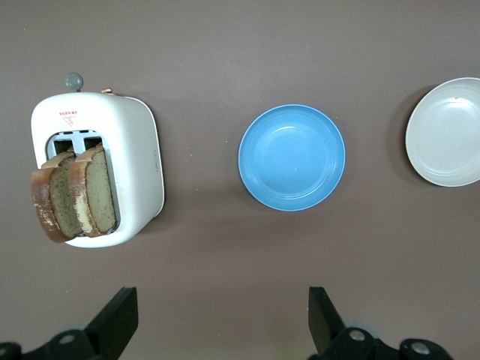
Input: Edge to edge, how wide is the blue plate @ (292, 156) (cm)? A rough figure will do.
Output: 20
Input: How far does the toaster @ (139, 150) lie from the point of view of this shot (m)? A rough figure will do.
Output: 0.45
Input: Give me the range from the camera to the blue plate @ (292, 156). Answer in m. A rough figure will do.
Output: 0.56
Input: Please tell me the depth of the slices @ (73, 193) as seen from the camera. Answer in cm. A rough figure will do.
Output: 34
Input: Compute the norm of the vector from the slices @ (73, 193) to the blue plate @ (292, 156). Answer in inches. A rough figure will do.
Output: 15
